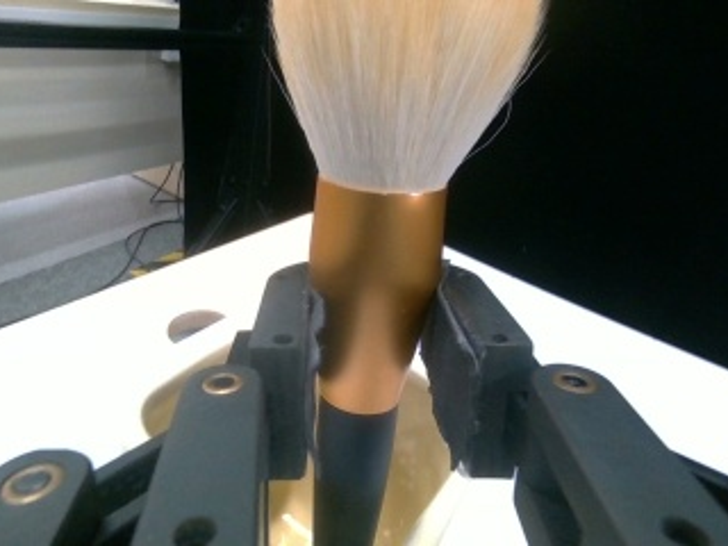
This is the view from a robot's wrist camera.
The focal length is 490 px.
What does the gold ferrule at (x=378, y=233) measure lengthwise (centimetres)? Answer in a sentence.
That's around 4.1 centimetres.
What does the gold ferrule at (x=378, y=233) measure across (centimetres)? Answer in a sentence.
I'd estimate 2.0 centimetres.
